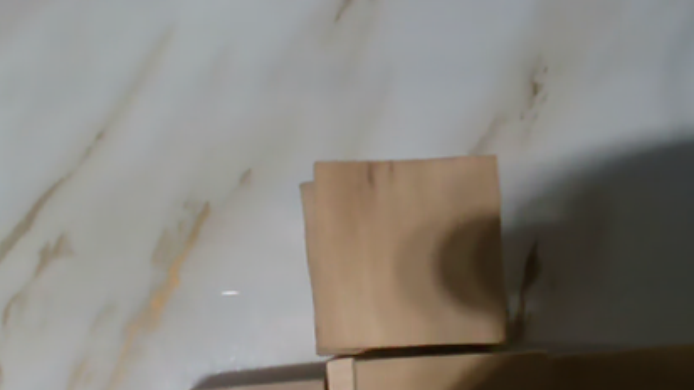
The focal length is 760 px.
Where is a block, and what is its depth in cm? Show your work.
Pixel: (402, 216)
Opposite edges: (398, 161), (411, 344)
Span in pixels = √((411 − 398)² + (344 − 161)²) = 183 px
True span ≈ 4.8 cm
Distance from the camera = focal length × true span / span in pixels = 760 × 4.8 / 183 = 19.9 cm
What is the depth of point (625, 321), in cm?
30.3
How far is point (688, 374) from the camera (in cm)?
24.3
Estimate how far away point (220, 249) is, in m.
0.310
